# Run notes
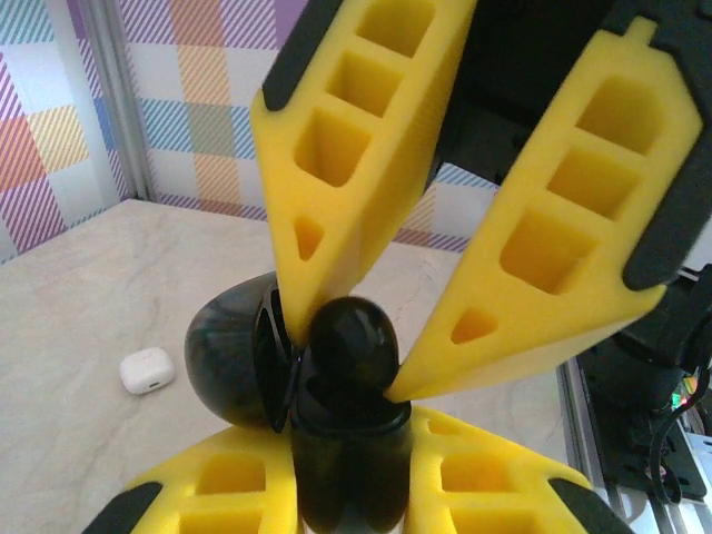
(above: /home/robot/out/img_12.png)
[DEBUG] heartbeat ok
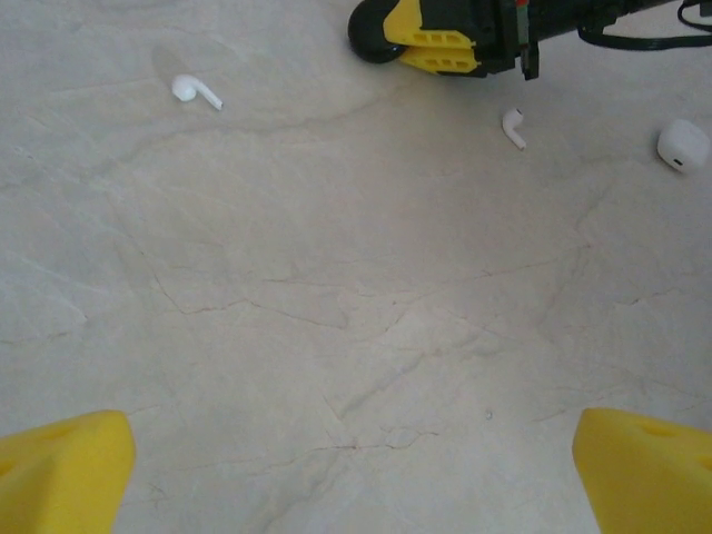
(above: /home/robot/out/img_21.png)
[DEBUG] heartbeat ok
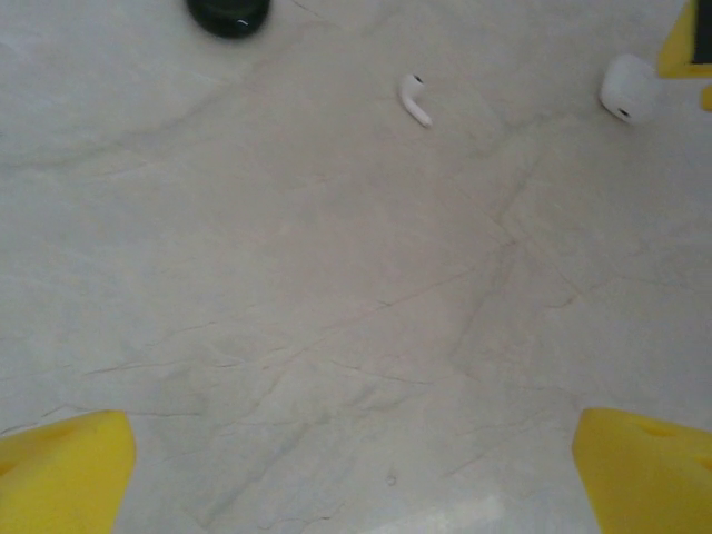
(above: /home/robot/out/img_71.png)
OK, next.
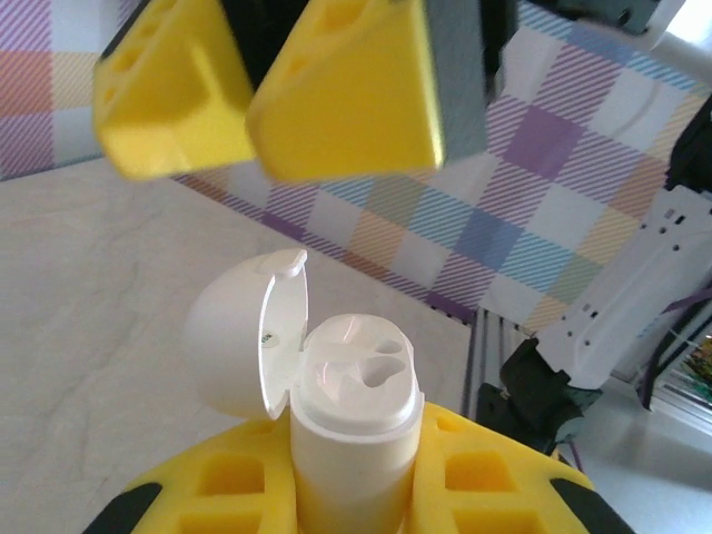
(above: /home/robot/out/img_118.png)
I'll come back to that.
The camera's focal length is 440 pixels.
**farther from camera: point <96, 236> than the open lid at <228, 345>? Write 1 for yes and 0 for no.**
1

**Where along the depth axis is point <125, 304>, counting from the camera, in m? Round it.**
0.51 m.

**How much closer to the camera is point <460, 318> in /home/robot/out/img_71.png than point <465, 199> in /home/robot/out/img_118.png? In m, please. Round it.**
0.47 m.

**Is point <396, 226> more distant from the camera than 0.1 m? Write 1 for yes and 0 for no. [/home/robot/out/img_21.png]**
1

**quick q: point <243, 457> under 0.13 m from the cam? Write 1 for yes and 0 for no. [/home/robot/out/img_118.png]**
1

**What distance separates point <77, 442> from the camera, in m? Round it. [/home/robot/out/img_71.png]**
0.08 m.

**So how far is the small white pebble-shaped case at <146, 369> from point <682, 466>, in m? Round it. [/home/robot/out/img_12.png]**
0.46 m.

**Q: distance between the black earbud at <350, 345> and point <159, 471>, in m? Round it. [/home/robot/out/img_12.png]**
0.03 m.

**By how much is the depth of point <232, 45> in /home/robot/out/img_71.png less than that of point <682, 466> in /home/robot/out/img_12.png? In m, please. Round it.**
0.09 m.

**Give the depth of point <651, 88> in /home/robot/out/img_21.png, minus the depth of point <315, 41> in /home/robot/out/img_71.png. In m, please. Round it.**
0.16 m.

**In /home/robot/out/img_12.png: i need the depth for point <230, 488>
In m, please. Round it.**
0.07 m.

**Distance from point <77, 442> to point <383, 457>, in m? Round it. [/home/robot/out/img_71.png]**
0.18 m.

